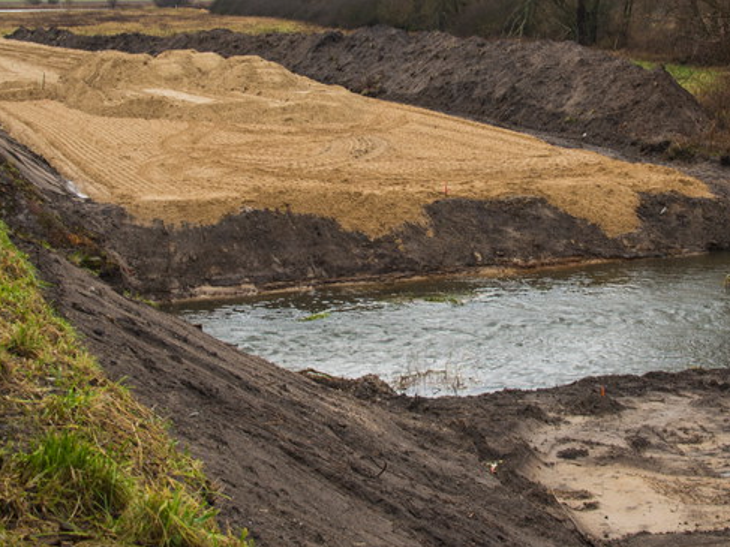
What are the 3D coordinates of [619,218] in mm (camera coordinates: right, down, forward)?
(4443, -965, 18895)

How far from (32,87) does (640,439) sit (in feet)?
81.1

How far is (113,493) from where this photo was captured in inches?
164

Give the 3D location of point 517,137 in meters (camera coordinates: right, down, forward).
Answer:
(3.66, -3.26, 25.93)

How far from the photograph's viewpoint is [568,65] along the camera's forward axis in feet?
103

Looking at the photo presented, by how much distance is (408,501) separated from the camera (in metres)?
6.79

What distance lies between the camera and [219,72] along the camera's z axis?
3184 cm

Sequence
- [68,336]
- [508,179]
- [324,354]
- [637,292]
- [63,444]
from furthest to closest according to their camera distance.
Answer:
[508,179] → [637,292] → [324,354] → [68,336] → [63,444]

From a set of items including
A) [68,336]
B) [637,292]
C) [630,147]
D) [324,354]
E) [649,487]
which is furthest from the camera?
[630,147]

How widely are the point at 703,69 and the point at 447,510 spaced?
29.6 metres

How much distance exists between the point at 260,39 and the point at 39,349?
147 ft

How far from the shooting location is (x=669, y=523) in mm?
7839

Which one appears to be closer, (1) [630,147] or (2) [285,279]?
(2) [285,279]

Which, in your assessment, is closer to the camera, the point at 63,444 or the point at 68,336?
the point at 63,444

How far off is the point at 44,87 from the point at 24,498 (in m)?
28.2

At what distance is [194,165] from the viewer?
20.7m

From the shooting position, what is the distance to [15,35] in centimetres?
6000

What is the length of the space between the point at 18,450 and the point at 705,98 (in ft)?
87.3

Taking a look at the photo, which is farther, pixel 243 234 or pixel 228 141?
pixel 228 141

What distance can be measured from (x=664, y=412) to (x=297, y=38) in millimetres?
38768

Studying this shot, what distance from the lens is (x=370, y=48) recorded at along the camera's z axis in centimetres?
4147

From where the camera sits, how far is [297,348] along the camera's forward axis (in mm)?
13441

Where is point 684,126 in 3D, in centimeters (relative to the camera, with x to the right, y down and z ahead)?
(792, -363, 2665)
